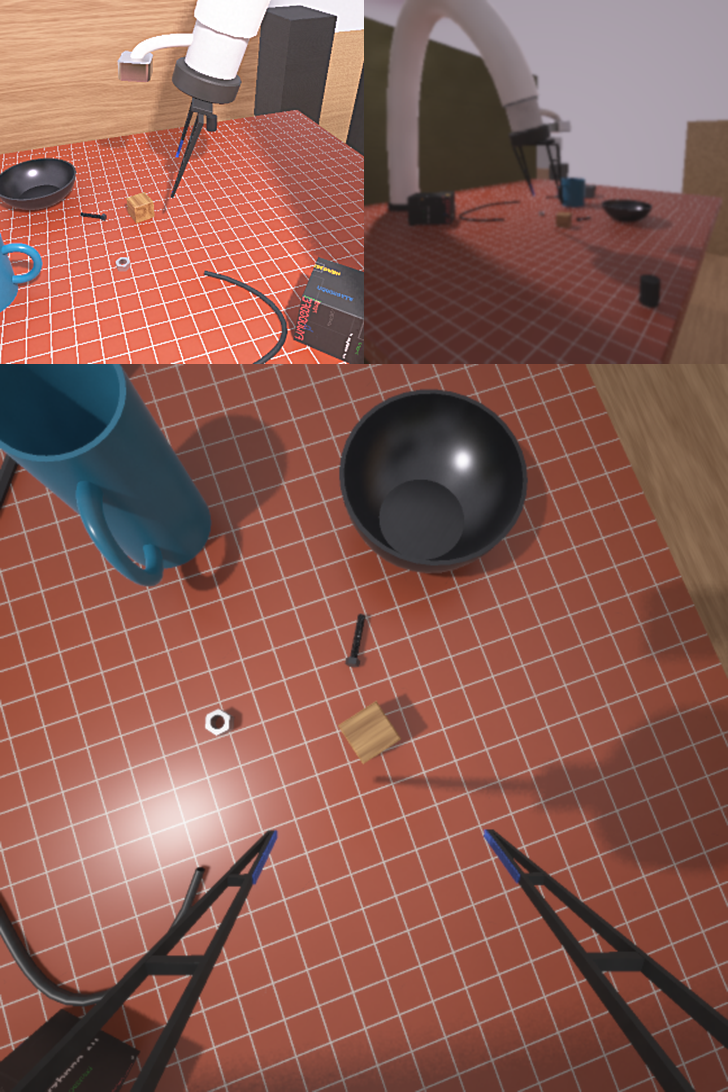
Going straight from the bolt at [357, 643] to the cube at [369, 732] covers 71 mm.
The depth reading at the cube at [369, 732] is 180 mm.
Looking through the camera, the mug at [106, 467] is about 145 mm away.
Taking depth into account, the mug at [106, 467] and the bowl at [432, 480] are 209 mm apart.
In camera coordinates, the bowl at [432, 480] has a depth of 221 mm.
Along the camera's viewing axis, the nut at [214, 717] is 205 mm out.
